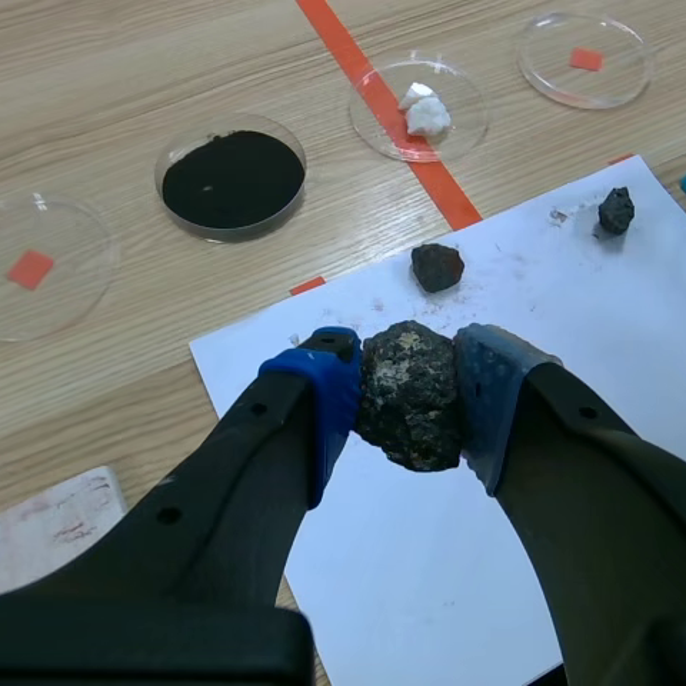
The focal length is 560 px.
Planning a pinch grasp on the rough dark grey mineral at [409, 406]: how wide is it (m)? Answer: 0.022 meters
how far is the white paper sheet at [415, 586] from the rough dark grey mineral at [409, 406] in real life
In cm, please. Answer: 14.3 centimeters
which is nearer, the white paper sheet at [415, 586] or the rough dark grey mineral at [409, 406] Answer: the rough dark grey mineral
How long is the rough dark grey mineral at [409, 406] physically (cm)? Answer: 3.6 centimeters
